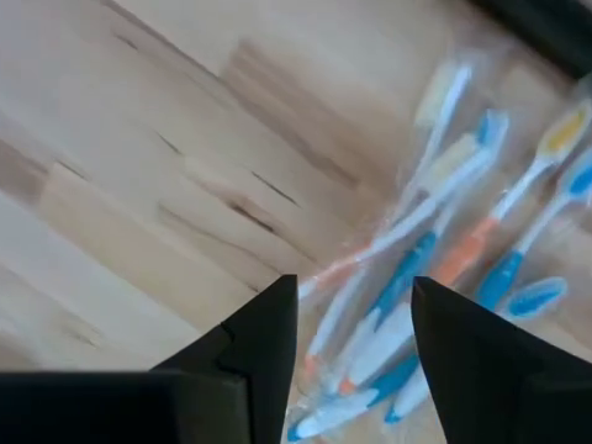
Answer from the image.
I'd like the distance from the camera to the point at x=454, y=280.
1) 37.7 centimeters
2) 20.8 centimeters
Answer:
2
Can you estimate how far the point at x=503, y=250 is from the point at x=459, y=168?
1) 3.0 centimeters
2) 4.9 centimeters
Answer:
2
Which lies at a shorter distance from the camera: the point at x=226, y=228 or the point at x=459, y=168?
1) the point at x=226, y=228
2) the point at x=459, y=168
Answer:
2
